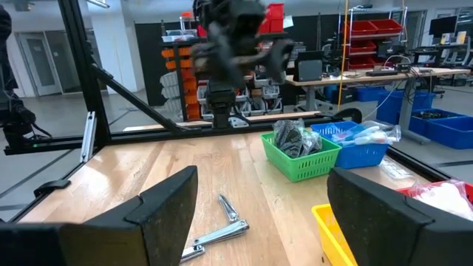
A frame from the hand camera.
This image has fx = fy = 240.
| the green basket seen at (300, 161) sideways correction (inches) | 4 right |
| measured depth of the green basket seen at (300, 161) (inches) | 17 |
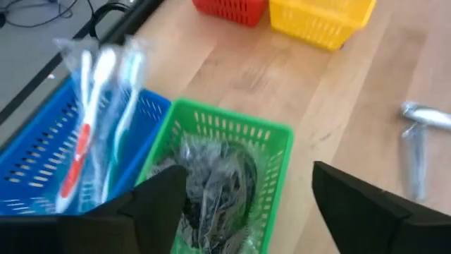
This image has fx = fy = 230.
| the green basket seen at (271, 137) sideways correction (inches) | 1 right |
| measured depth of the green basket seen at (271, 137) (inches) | 8 |
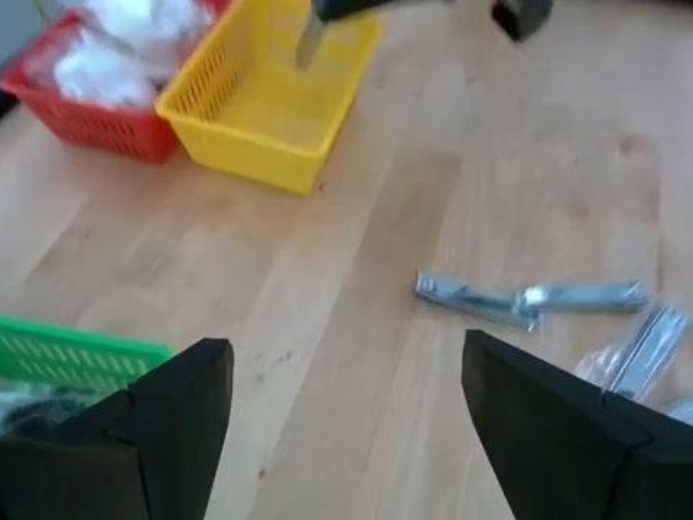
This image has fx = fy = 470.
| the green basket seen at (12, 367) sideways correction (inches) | 6 left |
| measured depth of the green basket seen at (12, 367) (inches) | 9 |
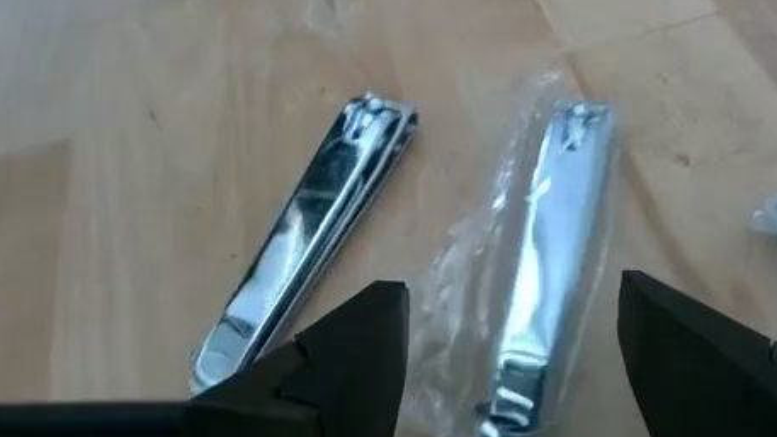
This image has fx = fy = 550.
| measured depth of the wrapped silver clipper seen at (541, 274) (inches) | 5 |
